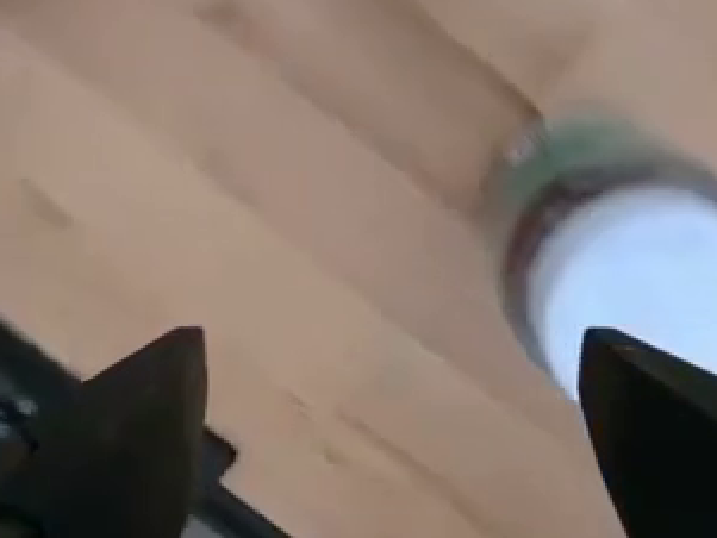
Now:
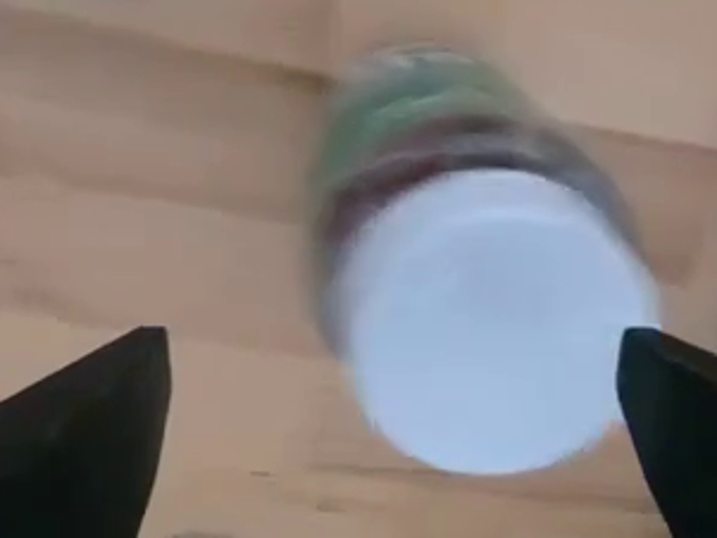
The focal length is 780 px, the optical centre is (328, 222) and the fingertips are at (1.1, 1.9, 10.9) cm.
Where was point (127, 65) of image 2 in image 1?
[394, 22]
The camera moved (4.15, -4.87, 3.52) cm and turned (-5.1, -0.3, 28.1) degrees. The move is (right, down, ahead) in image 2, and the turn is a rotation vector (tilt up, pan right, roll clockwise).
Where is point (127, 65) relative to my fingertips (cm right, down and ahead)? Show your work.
In image 1: (394, 22)
Lens distortion: small
Without the rotation = (394, 22) rotated by (5.1, 0.3, -28.1) degrees = (278, -60)
Parallax in x = 278 - 127 = 151 px
Pixels from centre = 278 - 328 = -50 px
Depth = (focal length × move right - pixels from centre × move ahead) / parallax = (780 × 4.15 - (-50) × 3.52) / 151 = (3237 - (-176)) / 151 = 3413 / 151 = 22.6 cm
Right of the camera = (x - centre x) × depth / focal length = (127 - 328) × 22.6 / 780 = -5.8 cm
Down from the camera = (y - centre y) × depth / focal length = (65 - 222) × 22.6 / 780 = -4.5 cm
From the fingertips = (right, down, depth) - fingertips = (-5.8, -4.5, 22.6) - (1.1, 1.9, 10.9) = (-6.9, -6.4, 11.7) cm
Is that point where the fingertips would close? no
